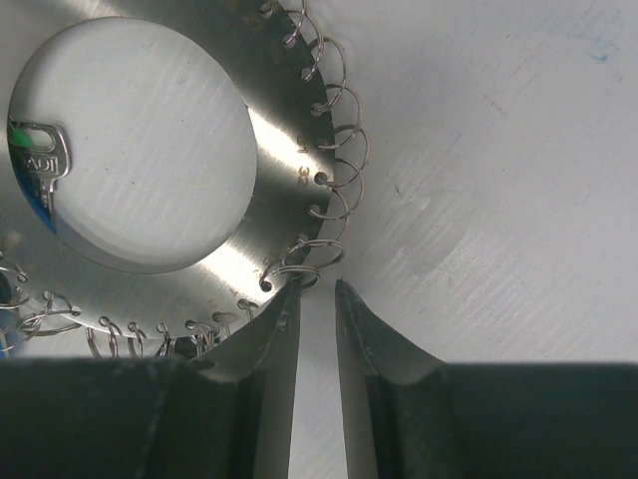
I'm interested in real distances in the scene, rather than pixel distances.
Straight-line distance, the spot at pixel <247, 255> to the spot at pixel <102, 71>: 8.4 centimeters.
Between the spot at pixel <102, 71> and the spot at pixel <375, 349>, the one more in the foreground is the spot at pixel <375, 349>.
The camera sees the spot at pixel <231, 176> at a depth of 14.5 centimeters.
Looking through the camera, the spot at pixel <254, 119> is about 13.7 centimeters away.
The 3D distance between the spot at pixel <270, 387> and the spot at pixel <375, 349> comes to 2.9 centimeters.
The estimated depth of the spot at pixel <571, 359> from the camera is 15.8 centimeters.
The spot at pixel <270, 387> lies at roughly 6.1 centimeters from the camera.
